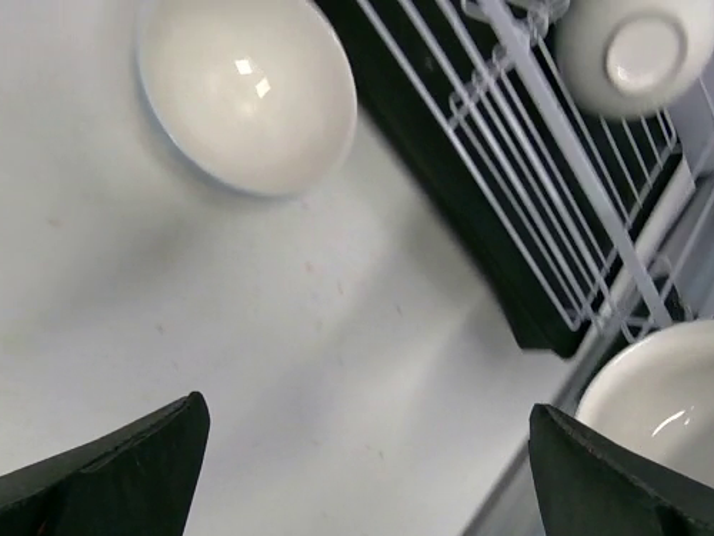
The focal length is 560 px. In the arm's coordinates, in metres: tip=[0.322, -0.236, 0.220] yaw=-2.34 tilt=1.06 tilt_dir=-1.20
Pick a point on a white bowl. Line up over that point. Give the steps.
White bowl: at (630, 56)
Where the gripper would land: (160, 386)
Error right in the picture ≈ 0.272 m
Error up in the picture ≈ 0.230 m
Picture right, in the arm's axes = (cos(yaw), sin(yaw)) = (cos(-2.34), sin(-2.34)) = (-0.696, -0.718)
Picture up, in the arm's axes = (-sin(yaw), cos(yaw)) = (0.718, -0.696)
Move = error right × picture right + error up × picture up = 0.272 × (-0.696, -0.718) + 0.230 × (0.718, -0.696) = (-0.024, -0.355) m
Goal = tip + move = (0.322, -0.236) + (-0.024, -0.355) = (0.298, -0.591) m
Distance to move = √((-0.024)² + (-0.355)²) = 0.356 m
Lined up before the move (within 0.02 m)? 0.356 ≥ 0.02, so no
